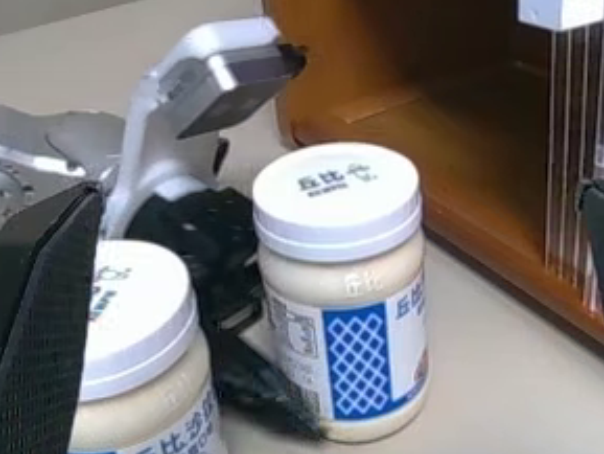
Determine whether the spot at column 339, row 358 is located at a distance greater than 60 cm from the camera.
No
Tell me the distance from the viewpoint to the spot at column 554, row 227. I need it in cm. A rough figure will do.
31
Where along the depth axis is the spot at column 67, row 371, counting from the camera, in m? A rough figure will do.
0.09
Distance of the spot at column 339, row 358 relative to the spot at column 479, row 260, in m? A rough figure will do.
0.11
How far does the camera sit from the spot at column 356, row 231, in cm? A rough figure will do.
25
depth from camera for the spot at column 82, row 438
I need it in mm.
217
